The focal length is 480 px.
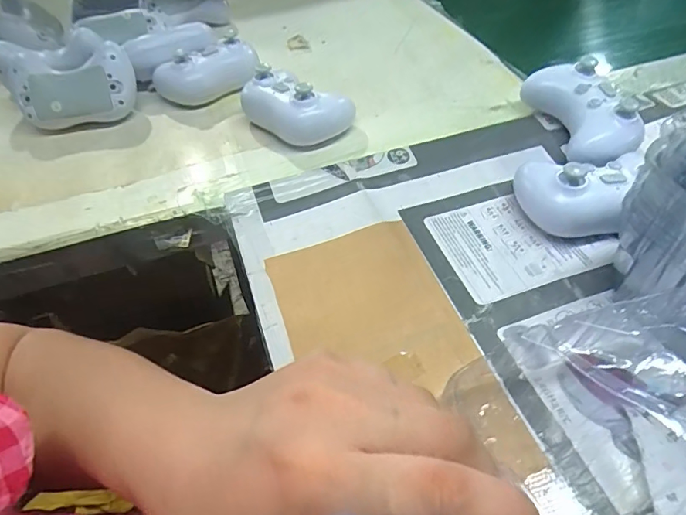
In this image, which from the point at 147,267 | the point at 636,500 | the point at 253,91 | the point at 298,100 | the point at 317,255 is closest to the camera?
the point at 636,500

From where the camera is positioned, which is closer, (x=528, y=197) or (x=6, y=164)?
(x=528, y=197)

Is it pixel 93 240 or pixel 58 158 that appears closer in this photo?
pixel 93 240

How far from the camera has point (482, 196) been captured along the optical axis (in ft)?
1.31

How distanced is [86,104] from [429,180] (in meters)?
0.35

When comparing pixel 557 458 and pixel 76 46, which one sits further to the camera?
pixel 76 46

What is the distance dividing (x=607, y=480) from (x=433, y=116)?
339 mm

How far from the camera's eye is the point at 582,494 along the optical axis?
24.9cm

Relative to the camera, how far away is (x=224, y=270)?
1.42 m

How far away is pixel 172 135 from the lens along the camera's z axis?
480 mm

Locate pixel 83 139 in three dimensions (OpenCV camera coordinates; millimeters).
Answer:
(-259, -117, 478)

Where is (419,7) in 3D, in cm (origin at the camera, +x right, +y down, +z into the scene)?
(9.6, -31.7, 60.9)

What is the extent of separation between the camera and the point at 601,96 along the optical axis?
41.4cm

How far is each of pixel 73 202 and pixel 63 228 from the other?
28 mm

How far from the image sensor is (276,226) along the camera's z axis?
39.1 centimetres

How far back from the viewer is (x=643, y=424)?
0.881ft

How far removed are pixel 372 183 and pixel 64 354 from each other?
25.7 cm

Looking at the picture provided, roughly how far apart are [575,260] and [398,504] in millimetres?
291

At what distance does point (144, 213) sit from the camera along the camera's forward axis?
1.306 feet

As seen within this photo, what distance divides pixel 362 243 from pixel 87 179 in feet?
0.85

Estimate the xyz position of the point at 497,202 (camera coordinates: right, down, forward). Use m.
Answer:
(0.127, -0.045, 0.395)

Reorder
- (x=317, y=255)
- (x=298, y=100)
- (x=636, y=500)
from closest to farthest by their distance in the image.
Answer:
(x=636, y=500) → (x=317, y=255) → (x=298, y=100)

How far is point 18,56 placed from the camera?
464 mm
